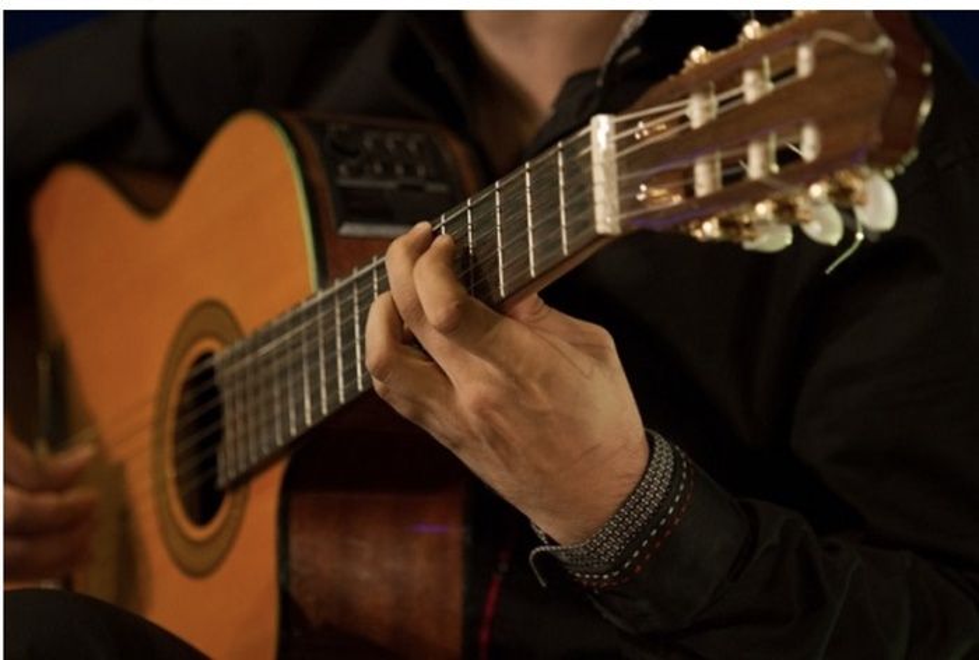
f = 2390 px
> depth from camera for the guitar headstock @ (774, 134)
94.7 centimetres.
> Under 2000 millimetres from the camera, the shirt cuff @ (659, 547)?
Yep.
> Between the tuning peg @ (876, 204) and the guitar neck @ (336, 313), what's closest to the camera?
The tuning peg.
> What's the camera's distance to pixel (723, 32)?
131.8 centimetres.
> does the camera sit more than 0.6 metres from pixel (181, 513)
Yep.
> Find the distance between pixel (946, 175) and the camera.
120.4 centimetres.
